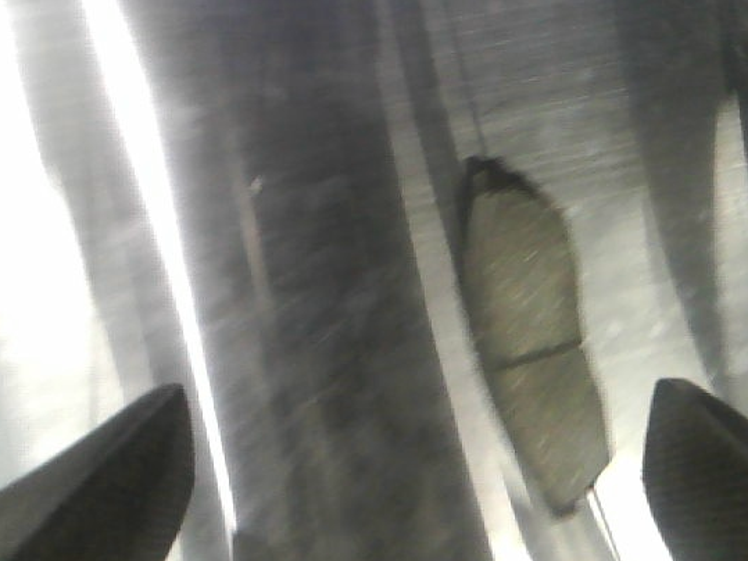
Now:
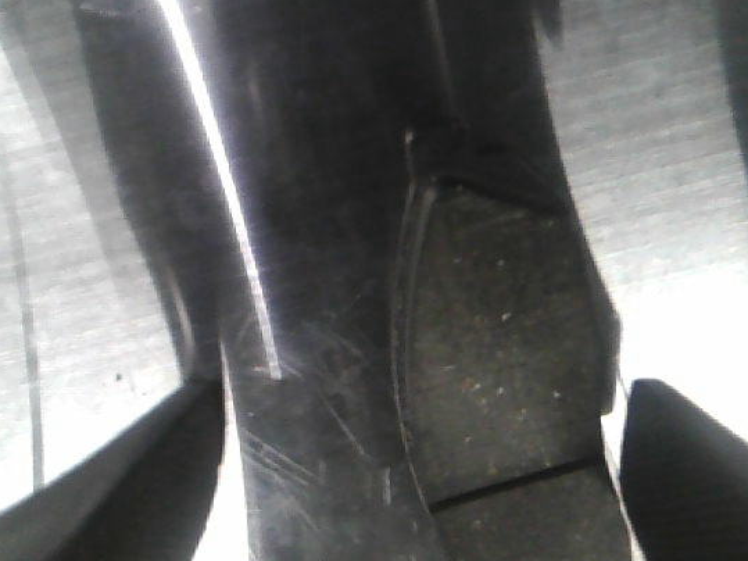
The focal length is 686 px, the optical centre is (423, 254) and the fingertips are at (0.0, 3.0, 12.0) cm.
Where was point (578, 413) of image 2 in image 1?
[573, 310]
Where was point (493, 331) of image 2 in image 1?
[528, 260]
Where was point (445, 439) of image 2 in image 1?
[504, 324]
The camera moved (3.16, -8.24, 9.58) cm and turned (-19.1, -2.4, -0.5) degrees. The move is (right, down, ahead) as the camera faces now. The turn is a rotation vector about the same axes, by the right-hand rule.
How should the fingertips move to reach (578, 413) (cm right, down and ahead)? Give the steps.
Match in image 1: (573, 310)
Lens distortion: small
Corrected for the turn = (573, 310) rotated by (19.1, 2.4, 0.5) degrees = (609, 78)
Disparity in y = 78 − 413 = -335 px
Pixels from centre = 78 − 254 = -176 px
Depth = (focal length × move down − pixels from centre × move ahead) ÷ disparity = (686 × (-8.24) − (-176) × 9.58) ÷ (-335) = (-5652.64 − (-1686.08)) ÷ (-335) = -3966.56 ÷ (-335) = 11.8 cm
Right of the camera = (x − centre x) × depth ÷ focal length = (578 − 423) × 11.8 ÷ 686 = 2.7 cm
Down from the camera = (y − centre y) × depth ÷ focal length = (413 − 254) × 11.8 ÷ 686 = 2.7 cm
From the fingertips = (right, down, depth) − fingertips = (2.7, 2.7, 11.8) − (0.0, 3.0, 12.0) = (2.7, -0.3, -0.2) cm
Between the fingers? maybe
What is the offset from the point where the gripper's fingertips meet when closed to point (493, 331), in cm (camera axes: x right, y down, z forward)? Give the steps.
Match in image 1: (528, 260)
Lens distortion: small
Corrected for the turn = (528, 260) rotated by (19.1, 2.4, 0.5) degrees = (566, 23)
Disparity in y = 23 − 331 = -308 px
Pixels from centre = 23 − 254 = -231 px
Depth = (focal length × move down − pixels from centre × move ahead) ÷ disparity = (686 × (-8.24) − (-231) × 9.58) ÷ (-308) = (-5652.64 − (-2212.98)) ÷ (-308) = -3439.66 ÷ (-308) = 11.2 cm
Right of the camera = (x − centre x) × depth ÷ focal length = (493 − 423) × 11.2 ÷ 686 = 1.1 cm
Down from the camera = (y − centre y) × depth ÷ focal length = (331 − 254) × 11.2 ÷ 686 = 1.3 cm
From the fingertips = (right, down, depth) − fingertips = (1.1, 1.3, 11.2) − (0.0, 3.0, 12.0) = (1.1, -1.7, -0.8) cm
Between the fingers? no
